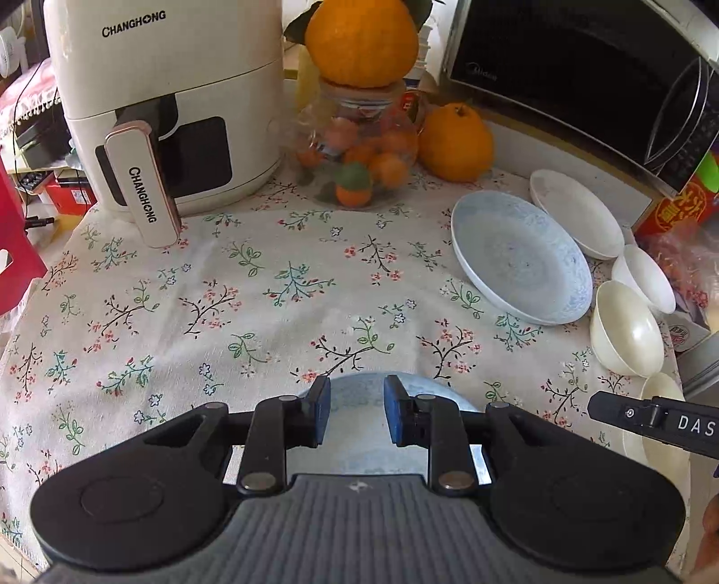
* **the spot at (449, 425) depth:** 3.3 inches
* **the spot at (217, 223) compared to the spot at (150, 359), nearer:** The spot at (150, 359)
* **real distance the spot at (449, 425) to the spot at (148, 223):** 10.3 inches
* **depth separation the spot at (148, 223) to the spot at (555, 73):** 2.2 inches
